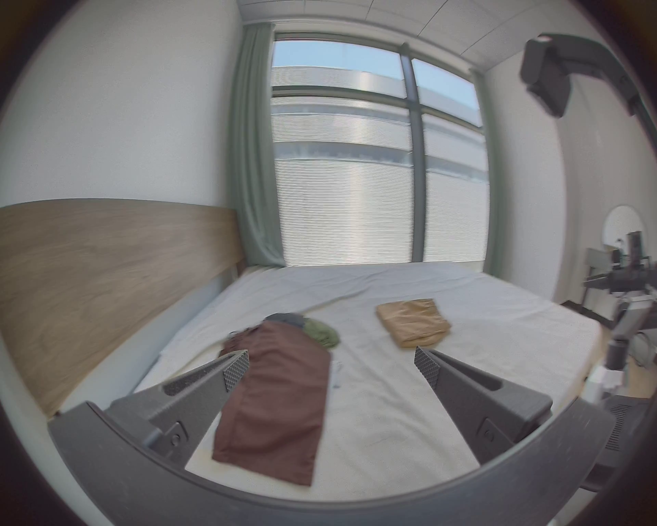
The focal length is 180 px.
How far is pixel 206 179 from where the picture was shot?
0.866 metres

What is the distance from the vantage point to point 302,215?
1.448 metres

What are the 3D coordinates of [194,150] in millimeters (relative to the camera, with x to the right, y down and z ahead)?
(-720, -605, 715)

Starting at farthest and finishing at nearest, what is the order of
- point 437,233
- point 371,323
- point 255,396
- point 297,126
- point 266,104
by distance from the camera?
point 437,233
point 297,126
point 266,104
point 371,323
point 255,396

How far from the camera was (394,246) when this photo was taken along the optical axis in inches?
65.40

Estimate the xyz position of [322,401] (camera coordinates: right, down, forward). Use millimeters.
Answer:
(-12, 295, 320)

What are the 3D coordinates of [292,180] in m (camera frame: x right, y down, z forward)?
(-0.302, -0.686, 1.382)

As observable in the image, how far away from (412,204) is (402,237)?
34.6 centimetres

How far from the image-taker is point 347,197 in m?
1.486

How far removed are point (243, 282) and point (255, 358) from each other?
75.5 cm

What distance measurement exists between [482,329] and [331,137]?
1.701 meters

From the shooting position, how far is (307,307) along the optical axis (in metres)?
0.745

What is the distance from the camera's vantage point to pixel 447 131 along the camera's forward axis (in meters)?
1.442

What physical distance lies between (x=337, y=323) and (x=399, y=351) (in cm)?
24.6

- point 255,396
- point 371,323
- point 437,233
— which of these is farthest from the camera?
point 437,233

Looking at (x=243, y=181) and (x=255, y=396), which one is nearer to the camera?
(x=255, y=396)

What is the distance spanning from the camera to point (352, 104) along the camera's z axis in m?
1.334

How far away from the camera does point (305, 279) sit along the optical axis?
111.8 cm

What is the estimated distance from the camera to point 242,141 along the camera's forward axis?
3.579 ft

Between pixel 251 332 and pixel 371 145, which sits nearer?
pixel 251 332

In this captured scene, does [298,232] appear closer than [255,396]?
No

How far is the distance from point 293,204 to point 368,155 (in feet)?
2.703

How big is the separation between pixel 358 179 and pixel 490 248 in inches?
66.46
